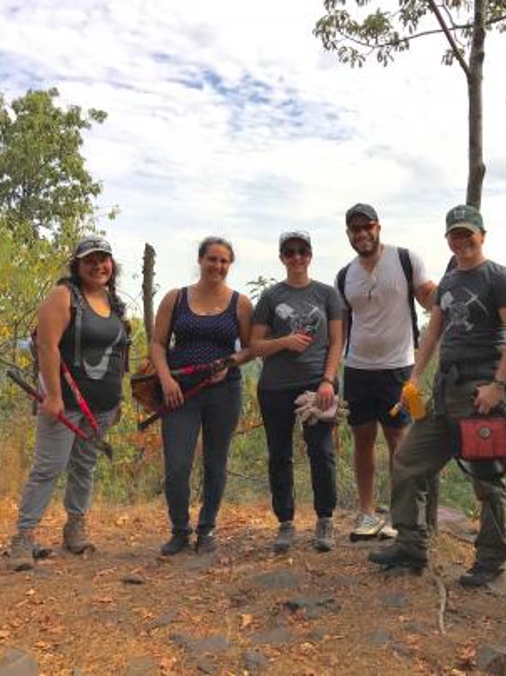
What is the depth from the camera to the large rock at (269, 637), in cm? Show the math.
Edges: (252, 642), (292, 631)
Actual size parallel to the image plane ~ 19.2 cm
Apparent size = sqrt((292 - 252)**2 + (642 - 631)**2) = 41 px
Focal length ~ 750 px
Distance = focal length * actual size / apparent size = 750 * 19.2 / 41 = 351.2 cm
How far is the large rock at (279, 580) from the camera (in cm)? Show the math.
Edges: (254, 582), (299, 578)
Actual size parallel to the image plane ~ 24.7 cm
Apparent size = sqrt((299 - 254)**2 + (582 - 578)**2) = 45 px
Distance = focal length * actual size / apparent size = 750 * 24.7 / 45 = 411.7 cm
